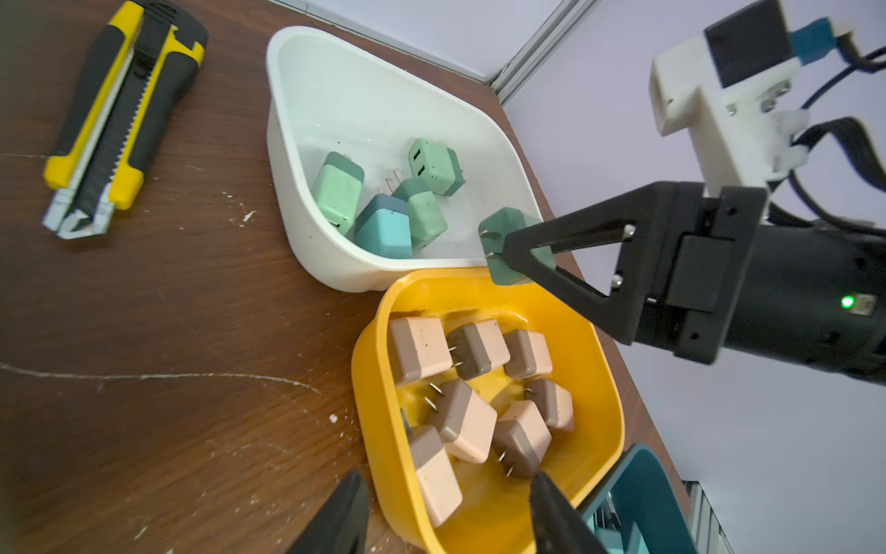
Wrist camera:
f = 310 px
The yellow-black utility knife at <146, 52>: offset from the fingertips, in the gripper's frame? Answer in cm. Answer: left: 17.1 cm / up: 12.7 cm / forward: 15.9 cm
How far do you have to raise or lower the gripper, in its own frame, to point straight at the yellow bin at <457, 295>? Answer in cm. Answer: down: 2.2 cm
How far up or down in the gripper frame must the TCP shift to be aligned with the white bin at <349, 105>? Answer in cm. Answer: up: 10.7 cm
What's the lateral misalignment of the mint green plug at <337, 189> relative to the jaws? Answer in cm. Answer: left: 6.9 cm
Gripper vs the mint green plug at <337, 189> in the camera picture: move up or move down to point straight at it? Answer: up
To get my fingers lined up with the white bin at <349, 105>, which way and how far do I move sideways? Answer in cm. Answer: left: 7.8 cm
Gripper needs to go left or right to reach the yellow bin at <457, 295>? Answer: right
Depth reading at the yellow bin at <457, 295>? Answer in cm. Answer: approximately 25.2 cm
